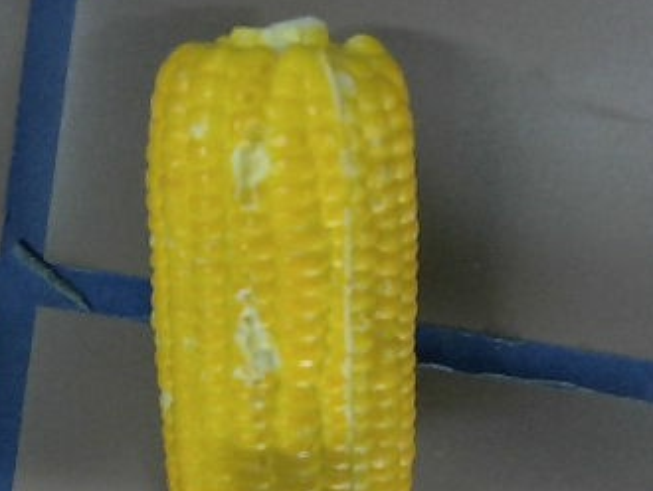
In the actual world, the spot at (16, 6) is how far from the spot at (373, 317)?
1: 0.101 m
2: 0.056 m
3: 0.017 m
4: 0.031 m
1

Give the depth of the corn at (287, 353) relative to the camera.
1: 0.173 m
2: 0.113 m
1

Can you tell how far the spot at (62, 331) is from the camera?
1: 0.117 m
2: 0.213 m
2

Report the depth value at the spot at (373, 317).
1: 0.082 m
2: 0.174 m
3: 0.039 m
2

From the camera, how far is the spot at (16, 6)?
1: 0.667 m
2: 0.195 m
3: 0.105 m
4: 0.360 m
2

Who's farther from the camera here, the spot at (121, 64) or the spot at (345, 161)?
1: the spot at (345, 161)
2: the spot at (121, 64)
2

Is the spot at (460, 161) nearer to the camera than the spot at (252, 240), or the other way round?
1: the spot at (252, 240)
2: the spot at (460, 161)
1

